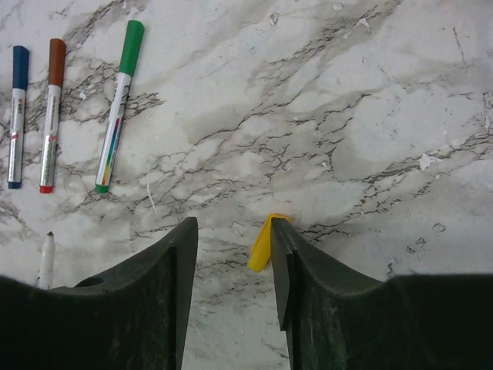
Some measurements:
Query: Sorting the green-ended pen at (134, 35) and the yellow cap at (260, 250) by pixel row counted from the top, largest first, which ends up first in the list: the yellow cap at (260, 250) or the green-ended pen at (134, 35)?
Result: The yellow cap.
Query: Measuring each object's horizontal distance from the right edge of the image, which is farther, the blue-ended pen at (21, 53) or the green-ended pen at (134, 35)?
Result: The blue-ended pen.
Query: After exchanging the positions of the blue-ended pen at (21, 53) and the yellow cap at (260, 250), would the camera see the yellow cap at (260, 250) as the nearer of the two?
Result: No.
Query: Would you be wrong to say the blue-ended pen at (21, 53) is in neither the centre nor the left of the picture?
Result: Yes.
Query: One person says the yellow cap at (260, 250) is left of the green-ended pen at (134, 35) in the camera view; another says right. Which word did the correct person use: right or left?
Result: Right.
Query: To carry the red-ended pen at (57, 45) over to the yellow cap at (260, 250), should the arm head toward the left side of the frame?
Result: No.
